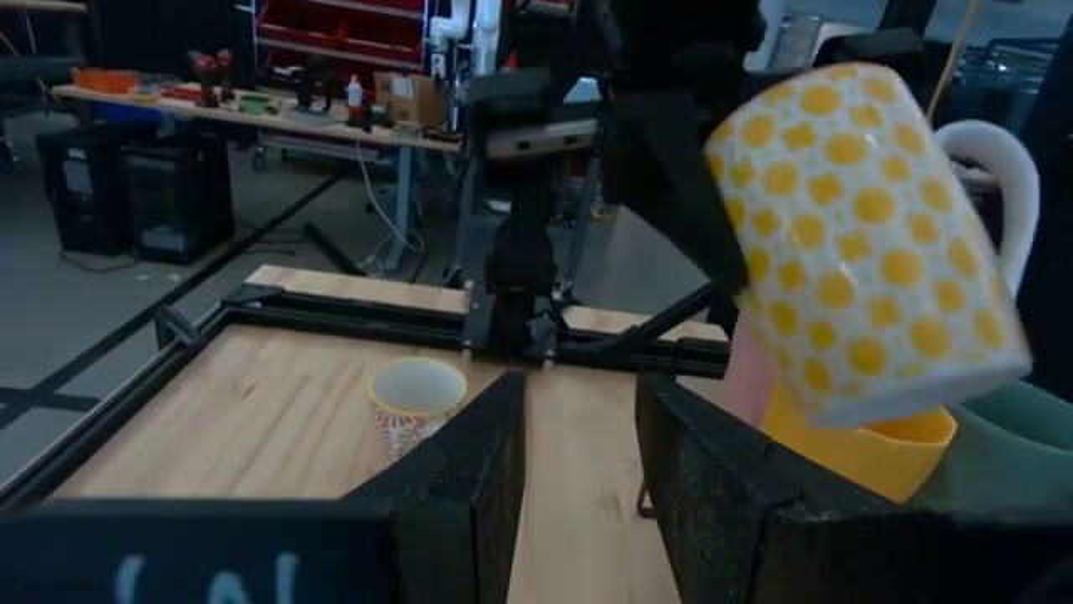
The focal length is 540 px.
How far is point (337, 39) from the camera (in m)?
4.332
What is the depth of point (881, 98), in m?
0.181
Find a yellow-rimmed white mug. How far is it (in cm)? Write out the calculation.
Location: (414, 386)
Edge pixels: (374, 425), (452, 366)
Size in pixels = sqrt((452 - 374)**2 + (425 - 366)**2) = 98 px
Real size ~ 8.7 cm
Depth = focal length * real size / size in pixels = 540 * 8.7 / 98 = 47.9 cm
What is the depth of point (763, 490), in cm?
6.2
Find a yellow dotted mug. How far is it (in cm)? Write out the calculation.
Location: (877, 294)
Edge pixels: (847, 64), (928, 407)
Size in pixels = sqrt((928 - 847)**2 + (407 - 64)**2) = 352 px
Real size ~ 11.7 cm
Depth = focal length * real size / size in pixels = 540 * 11.7 / 352 = 17.9 cm
